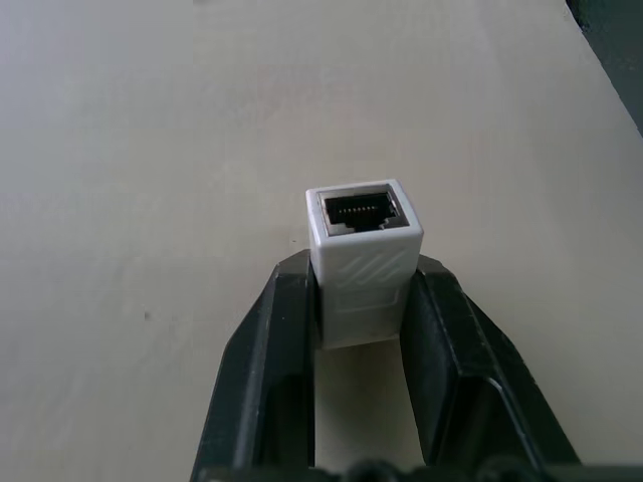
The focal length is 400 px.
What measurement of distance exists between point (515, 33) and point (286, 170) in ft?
0.439

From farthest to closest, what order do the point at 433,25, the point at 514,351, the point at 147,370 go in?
1. the point at 433,25
2. the point at 147,370
3. the point at 514,351

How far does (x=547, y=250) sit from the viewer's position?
0.116 m

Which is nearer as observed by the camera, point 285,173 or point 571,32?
point 285,173

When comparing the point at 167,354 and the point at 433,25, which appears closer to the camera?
the point at 167,354

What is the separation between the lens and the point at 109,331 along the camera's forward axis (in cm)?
9.6

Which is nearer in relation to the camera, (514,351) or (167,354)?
(514,351)

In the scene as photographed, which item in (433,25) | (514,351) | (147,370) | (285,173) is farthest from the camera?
(433,25)

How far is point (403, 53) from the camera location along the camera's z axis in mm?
163

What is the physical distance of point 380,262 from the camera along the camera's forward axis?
7.6 centimetres

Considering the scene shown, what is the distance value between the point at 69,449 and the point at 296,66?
139mm

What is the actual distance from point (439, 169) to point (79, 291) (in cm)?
11.2

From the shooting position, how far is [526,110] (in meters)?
0.152

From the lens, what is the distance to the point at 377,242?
7.3cm

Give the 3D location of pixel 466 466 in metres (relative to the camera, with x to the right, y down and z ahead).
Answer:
(0.023, 0.036, 0.063)

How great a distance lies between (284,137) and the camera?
5.27 inches

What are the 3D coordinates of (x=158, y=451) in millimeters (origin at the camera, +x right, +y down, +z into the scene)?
(-35, 44, 83)

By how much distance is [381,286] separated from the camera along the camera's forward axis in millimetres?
80

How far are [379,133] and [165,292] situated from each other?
87 mm

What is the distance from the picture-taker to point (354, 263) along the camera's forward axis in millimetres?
76

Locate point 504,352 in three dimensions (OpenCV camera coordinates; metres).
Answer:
(0.029, 0.018, 0.063)

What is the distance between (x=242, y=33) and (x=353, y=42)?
0.046 m
